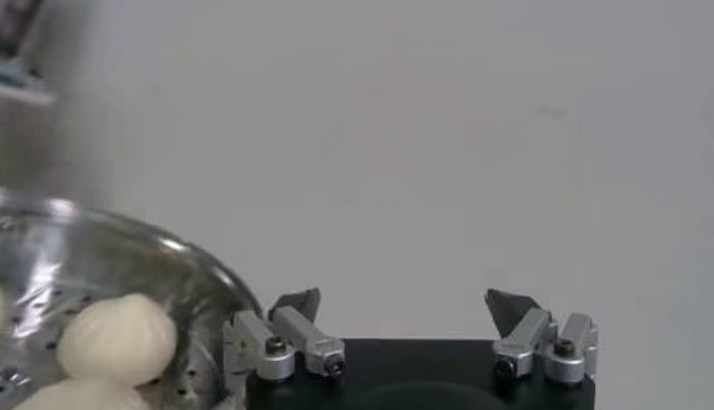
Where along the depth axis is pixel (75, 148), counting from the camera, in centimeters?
110.6
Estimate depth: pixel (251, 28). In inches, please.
28.5
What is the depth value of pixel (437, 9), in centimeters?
50.5
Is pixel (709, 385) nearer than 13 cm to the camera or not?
no
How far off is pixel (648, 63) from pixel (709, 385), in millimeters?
260
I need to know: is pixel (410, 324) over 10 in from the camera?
yes
